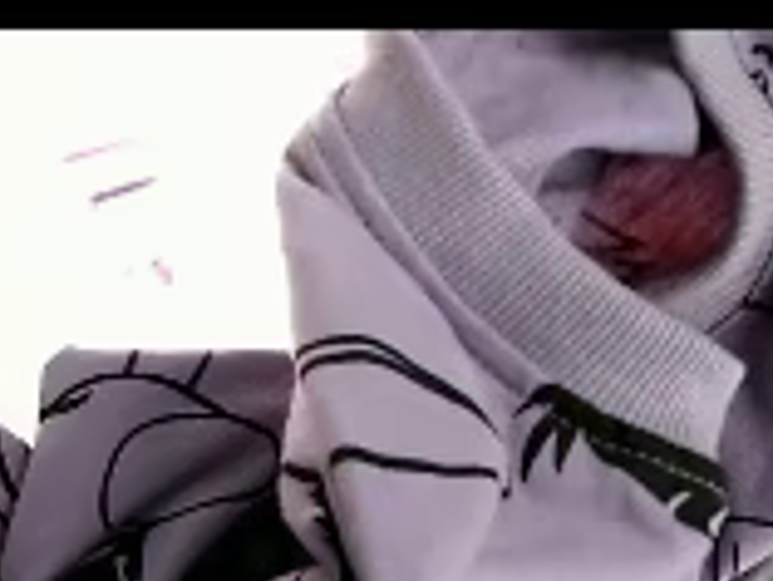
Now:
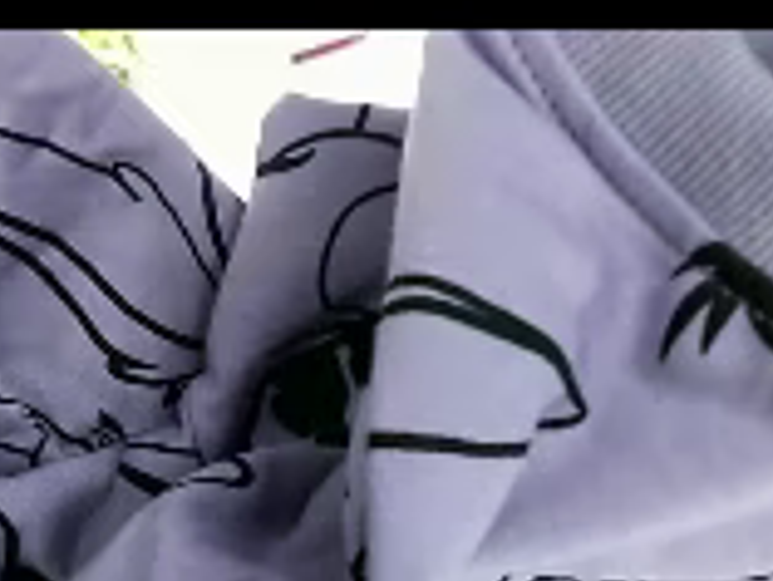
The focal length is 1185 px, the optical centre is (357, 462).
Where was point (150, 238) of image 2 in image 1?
out of view
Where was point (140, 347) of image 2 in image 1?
out of view
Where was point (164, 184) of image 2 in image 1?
out of view
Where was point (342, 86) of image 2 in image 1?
[114, 346]
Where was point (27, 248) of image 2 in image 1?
out of view
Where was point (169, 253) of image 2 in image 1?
out of view
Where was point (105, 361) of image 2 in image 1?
out of view
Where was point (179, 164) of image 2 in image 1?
out of view
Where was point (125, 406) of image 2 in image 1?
out of view
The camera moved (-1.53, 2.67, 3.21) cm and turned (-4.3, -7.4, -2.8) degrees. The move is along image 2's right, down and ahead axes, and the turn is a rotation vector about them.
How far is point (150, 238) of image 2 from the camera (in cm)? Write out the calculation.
Match in image 1: out of view, so can't triangulate
Estimated depth ≈ 23.6 cm
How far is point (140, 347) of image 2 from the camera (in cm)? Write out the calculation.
Match in image 1: out of view, so can't triangulate
Estimated depth ≈ 24.4 cm
